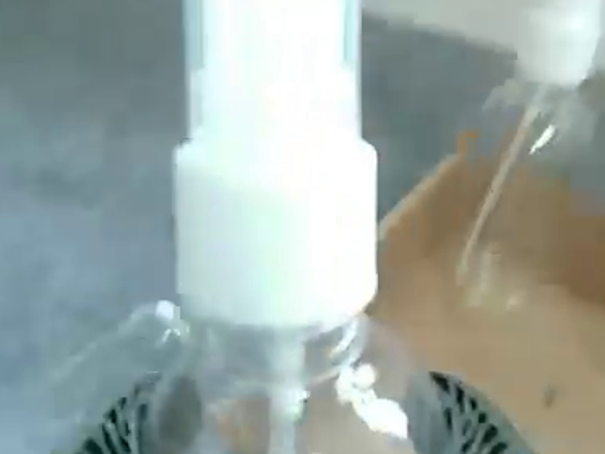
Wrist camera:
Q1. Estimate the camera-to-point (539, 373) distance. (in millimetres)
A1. 279 mm.

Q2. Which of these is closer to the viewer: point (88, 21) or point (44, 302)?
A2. Going with point (44, 302).

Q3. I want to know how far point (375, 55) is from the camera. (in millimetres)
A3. I'd say 424 mm.

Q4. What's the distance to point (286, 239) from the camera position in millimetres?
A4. Roughly 72 mm.

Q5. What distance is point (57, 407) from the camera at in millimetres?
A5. About 283 mm from the camera.

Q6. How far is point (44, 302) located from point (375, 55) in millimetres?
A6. Approximately 228 mm.

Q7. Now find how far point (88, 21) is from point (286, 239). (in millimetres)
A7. The distance is about 431 mm.

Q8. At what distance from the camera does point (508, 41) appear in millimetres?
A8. Estimated at 418 mm.

